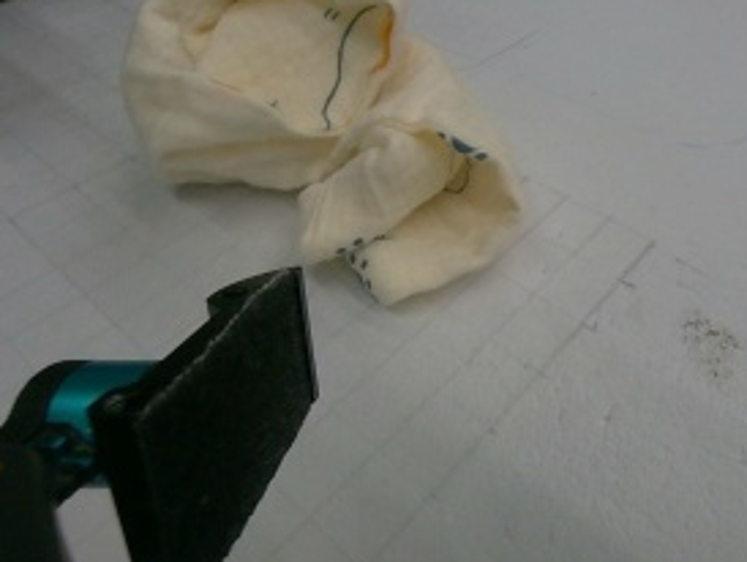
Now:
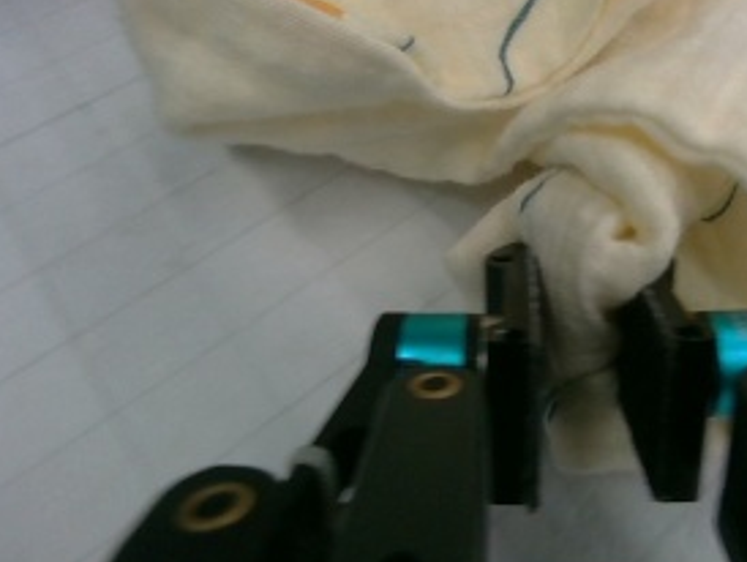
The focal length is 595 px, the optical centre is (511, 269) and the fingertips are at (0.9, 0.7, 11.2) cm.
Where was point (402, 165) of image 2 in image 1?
[280, 180]
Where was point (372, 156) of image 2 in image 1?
[262, 177]
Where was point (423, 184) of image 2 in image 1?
[292, 193]
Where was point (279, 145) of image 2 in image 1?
[210, 175]
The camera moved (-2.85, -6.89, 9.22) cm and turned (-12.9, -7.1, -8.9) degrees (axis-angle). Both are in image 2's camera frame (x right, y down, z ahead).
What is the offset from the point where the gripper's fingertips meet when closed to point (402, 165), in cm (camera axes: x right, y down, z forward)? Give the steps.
Same point in image 1: (280, 180)
Lens distortion: small
Without the rotation = (280, 180) rotated by (12.9, 7.1, 8.9) degrees = (376, 12)
Parallax in y = 12 − 165 = -153 px
Pixels from centre = 12 − 269 = -257 px
Depth = (focal length × move down − pixels from centre × move ahead) / parallax = (595 × (-6.89) − (-257) × 9.22) / (-153) = (-4099.55 − (-2369.54)) / (-153) = -1730.01 / (-153) = 11.3 cm
Right of the camera = (x − centre x) × depth / focal length = (402 − 511) × 11.3 / 595 = -2.1 cm
Down from the camera = (y − centre y) × depth / focal length = (165 − 269) × 11.3 / 595 = -2.0 cm
From the fingertips = (right, down, depth) − fingertips = (-2.1, -2.0, 11.3) − (0.9, 0.7, 11.2) = (-3.0, -2.7, 0.1) cm
Would the fingertips close on that exact spot? no
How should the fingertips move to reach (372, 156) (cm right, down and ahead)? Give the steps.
Same point in image 1: (262, 177)
Lens distortion: small
Without the rotation = (262, 177) rotated by (12.9, 7.1, 8.9) degrees = (359, 6)
Parallax in y = 6 − 156 = -150 px
Pixels from centre = 6 − 269 = -263 px
Depth = (focal length × move down − pixels from centre × move ahead) / parallax = (595 × (-6.89) − (-263) × 9.22) / (-150) = (-4099.55 − (-2424.86)) / (-150) = -1674.69 / (-150) = 11.2 cm
Right of the camera = (x − centre x) × depth / focal length = (372 − 511) × 11.2 / 595 = -2.6 cm
Down from the camera = (y − centre y) × depth / focal length = (156 − 269) × 11.2 / 595 = -2.1 cm
From the fingertips = (right, down, depth) − fingertips = (-2.6, -2.1, 11.2) − (0.9, 0.7, 11.2) = (-3.5, -2.8, 0.0) cm
Would the fingertips close on that exact spot? no
